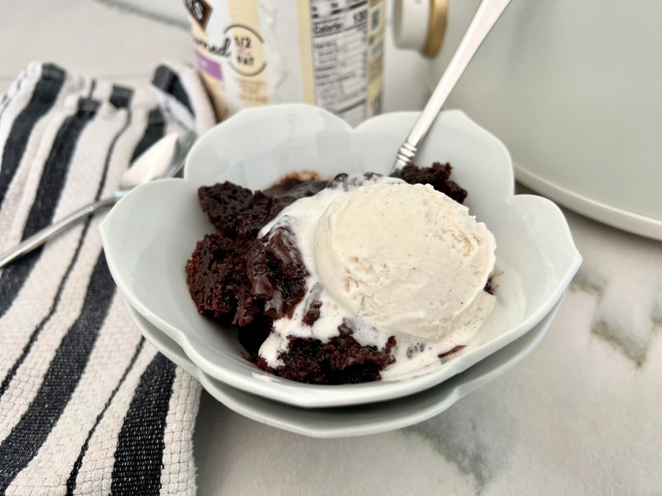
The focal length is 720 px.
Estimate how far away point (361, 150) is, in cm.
26.6
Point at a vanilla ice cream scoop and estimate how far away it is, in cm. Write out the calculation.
Location: (387, 270)
Edges: (258, 237), (485, 284)
Apparent size = sqrt((485 - 258)**2 + (284 - 237)**2) = 232 px
Actual size ~ 6.8 cm
Distance = focal length * actual size / apparent size = 720 * 6.8 / 232 = 21.1 cm
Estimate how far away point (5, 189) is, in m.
0.293
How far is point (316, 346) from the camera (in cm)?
20.9
